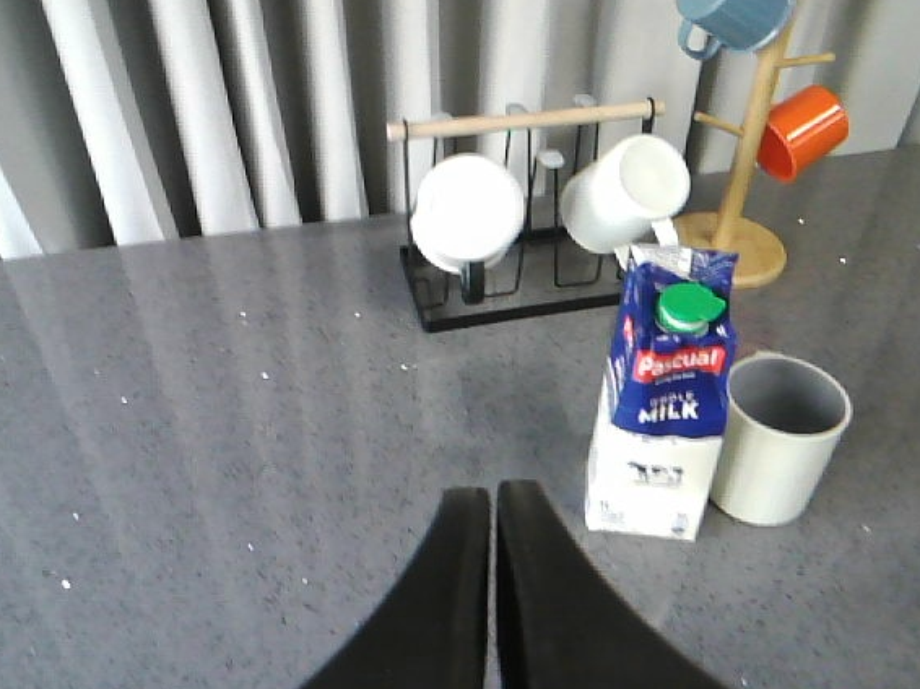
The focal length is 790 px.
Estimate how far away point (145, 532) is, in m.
0.556
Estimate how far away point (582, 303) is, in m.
0.761
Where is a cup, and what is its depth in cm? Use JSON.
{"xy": [790, 411], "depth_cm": 58.1}
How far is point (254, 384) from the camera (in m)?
0.673
